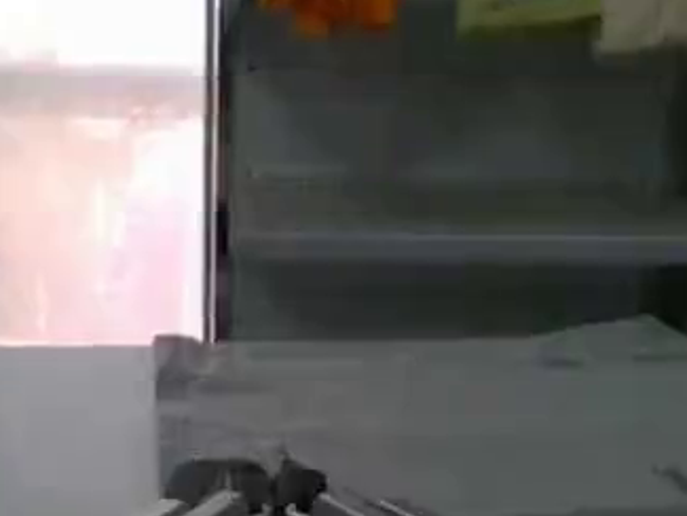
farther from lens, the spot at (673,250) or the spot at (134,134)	The spot at (134,134)
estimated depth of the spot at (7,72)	1.43 meters
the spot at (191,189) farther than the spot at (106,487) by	1.23 meters
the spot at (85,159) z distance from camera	1.50 meters
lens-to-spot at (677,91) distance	1.49 meters
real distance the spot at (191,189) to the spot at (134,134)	0.17 meters
